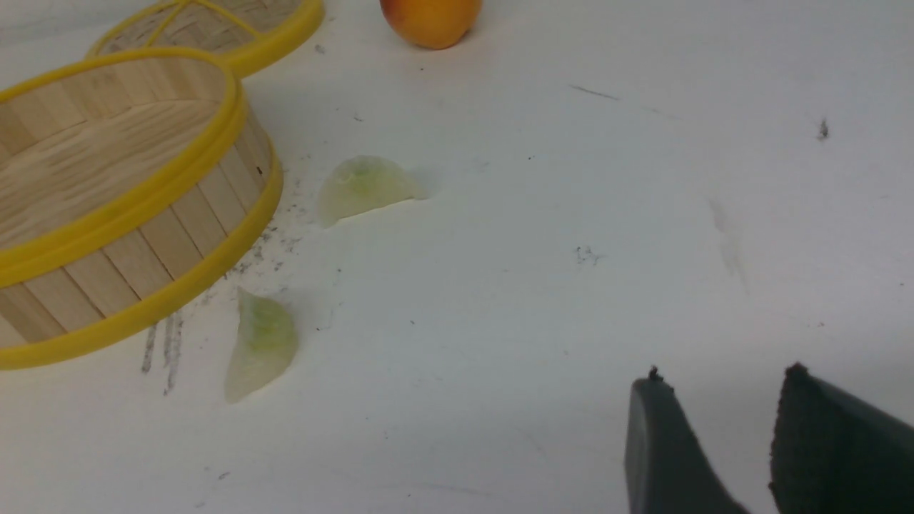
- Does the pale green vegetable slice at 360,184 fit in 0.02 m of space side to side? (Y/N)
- N
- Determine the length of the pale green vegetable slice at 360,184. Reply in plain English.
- Approximately 0.052 m.
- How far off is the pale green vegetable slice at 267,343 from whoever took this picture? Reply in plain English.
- The pale green vegetable slice at 267,343 sits about 0.296 m away.
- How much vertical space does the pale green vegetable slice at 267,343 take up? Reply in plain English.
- I'd say 0.019 m.
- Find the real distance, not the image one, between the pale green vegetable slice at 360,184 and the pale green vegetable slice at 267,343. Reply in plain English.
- Somewhere around 0.114 m.
